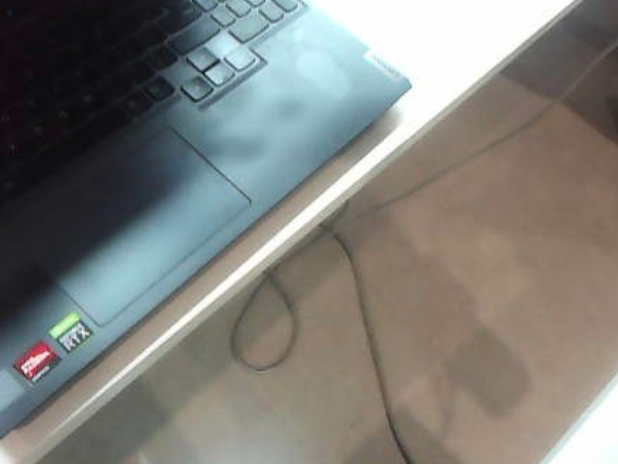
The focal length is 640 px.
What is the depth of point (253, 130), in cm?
42.5
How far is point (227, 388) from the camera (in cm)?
112.6
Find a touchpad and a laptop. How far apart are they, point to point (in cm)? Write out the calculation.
Touchpad: pixel (137, 217), depth: about 38.4 cm
Laptop: pixel (55, 100), depth: about 41.2 cm
Gap in the image plane: about 9.6 cm
Depth gap = 41.2 - 38.4 = 2.8 cm
Total distance = sqrt(gap in the image plane^2 + depth gap^2) = sqrt(9.6^2 + 2.8^2) = 10.0 cm
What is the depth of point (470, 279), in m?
1.303
